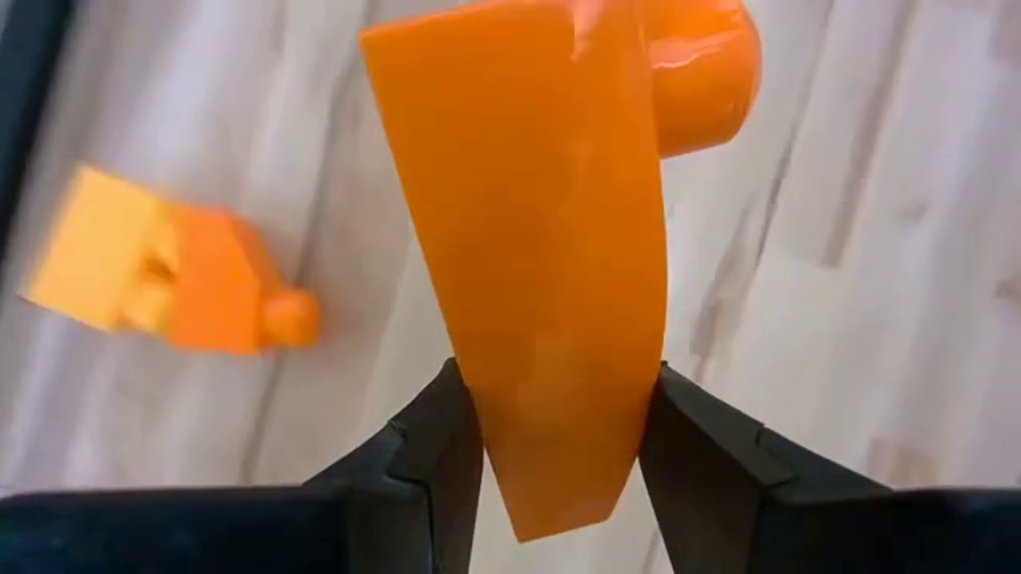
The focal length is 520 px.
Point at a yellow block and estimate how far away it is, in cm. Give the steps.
Pixel: (98, 252)
Edge pixels: (70, 314), (125, 182)
Span in the image = sqrt((125 - 70)^2 + (314 - 182)^2) = 143 px
Actual span: about 6.2 cm
Distance = focal length * actual span / span in the image = 520 * 6.2 / 143 = 22.5 cm
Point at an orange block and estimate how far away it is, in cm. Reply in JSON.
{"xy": [516, 86], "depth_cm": 6.9}
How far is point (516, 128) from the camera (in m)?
0.071
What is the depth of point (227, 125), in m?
0.254
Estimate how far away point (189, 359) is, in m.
0.255
